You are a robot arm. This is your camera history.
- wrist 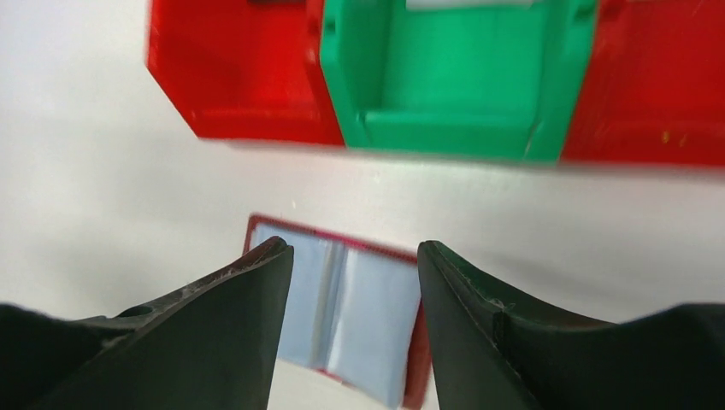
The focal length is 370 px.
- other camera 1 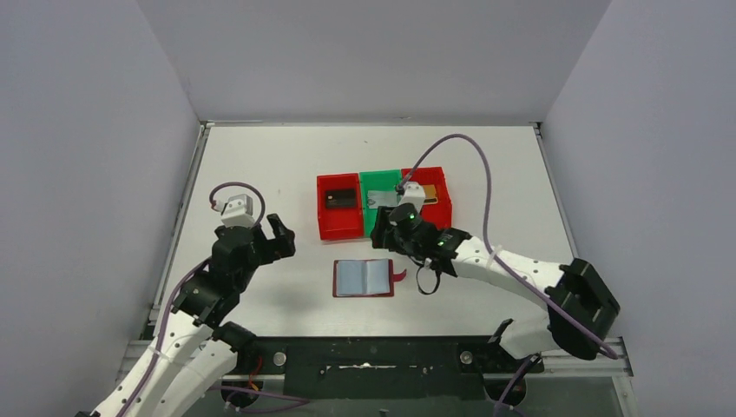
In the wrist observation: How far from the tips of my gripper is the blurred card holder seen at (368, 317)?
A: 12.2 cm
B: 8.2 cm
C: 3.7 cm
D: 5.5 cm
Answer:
A
